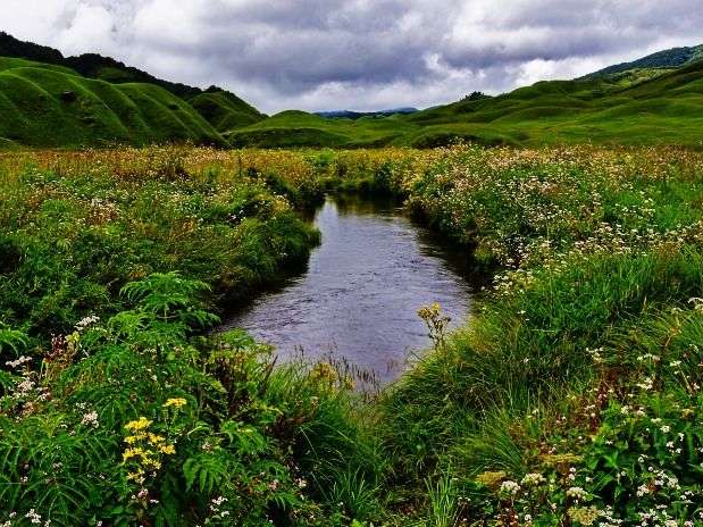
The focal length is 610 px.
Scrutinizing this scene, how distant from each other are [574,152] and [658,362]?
21.4m

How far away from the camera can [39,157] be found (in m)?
23.3

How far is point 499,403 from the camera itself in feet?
24.4

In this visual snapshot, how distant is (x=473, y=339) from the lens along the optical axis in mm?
8680

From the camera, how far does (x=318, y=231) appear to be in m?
21.4

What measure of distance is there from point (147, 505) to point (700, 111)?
74257mm

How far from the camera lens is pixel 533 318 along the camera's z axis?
8.59 metres

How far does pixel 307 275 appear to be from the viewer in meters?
16.5

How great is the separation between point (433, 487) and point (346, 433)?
1.11 metres

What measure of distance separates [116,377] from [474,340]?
17.4 feet

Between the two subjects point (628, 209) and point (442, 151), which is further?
point (442, 151)

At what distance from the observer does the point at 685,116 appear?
6471 cm

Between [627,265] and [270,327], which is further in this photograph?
[270,327]

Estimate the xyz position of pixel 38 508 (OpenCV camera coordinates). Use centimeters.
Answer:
(-192, 150, 376)

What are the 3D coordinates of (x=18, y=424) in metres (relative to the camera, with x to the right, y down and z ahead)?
(-2.31, 1.12, 4.27)

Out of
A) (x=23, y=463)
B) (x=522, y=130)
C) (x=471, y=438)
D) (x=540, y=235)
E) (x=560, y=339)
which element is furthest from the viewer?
(x=522, y=130)

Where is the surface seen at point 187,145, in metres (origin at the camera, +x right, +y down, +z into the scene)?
(-6.70, -4.81, 25.14)

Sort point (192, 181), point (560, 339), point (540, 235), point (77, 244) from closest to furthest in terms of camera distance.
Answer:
point (560, 339), point (77, 244), point (540, 235), point (192, 181)

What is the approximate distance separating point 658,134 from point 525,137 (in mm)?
12101

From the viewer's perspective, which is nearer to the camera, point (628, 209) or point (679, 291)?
point (679, 291)

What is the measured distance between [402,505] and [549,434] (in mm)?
1690

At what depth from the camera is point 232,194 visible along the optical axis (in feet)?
60.3

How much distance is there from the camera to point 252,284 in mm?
14855
